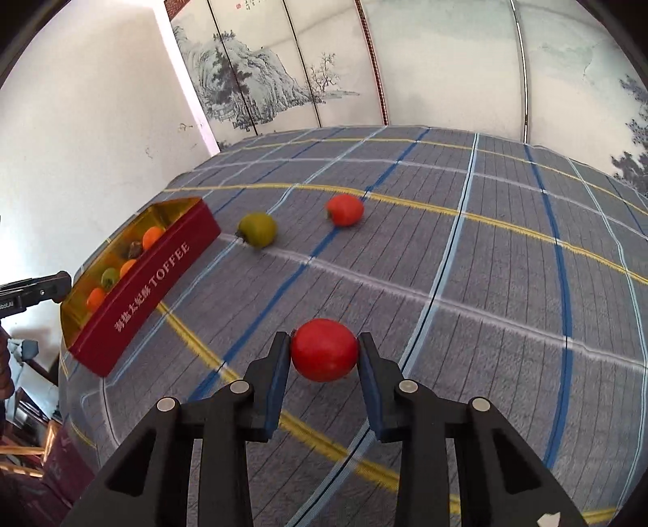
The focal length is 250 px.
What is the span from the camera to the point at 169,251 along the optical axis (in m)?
0.228

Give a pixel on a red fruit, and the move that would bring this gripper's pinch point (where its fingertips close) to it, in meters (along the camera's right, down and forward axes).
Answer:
(324, 350), offset (0.000, -0.004, -0.023)

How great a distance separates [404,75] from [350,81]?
0.848ft

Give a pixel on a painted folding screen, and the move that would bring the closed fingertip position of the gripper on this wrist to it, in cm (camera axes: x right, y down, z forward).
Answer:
(284, 73), offset (-19.9, -108.1, 82.6)

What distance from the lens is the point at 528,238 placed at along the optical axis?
0.165 meters

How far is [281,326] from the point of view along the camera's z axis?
6.60 inches

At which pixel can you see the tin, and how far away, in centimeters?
(154,279), 21.5 centimeters

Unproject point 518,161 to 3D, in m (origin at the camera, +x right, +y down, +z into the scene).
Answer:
(0.303, -0.177, 0.266)

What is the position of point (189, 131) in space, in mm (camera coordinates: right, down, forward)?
(-1026, -1120, 1486)

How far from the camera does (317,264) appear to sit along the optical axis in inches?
8.02

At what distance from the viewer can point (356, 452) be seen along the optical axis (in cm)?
10.2

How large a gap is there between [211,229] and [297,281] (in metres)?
0.152

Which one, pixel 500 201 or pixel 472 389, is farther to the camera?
pixel 500 201

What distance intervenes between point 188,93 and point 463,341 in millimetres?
2148

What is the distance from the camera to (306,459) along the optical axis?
0.104 metres

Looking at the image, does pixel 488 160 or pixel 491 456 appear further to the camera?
pixel 488 160

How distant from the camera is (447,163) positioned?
288 mm

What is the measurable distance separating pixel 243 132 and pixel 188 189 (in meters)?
1.217

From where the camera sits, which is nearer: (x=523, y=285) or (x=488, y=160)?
(x=523, y=285)

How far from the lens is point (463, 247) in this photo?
0.584ft

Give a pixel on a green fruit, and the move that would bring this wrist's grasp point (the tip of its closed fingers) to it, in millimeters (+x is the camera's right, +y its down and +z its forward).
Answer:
[258,229], offset (-61, -81, 95)
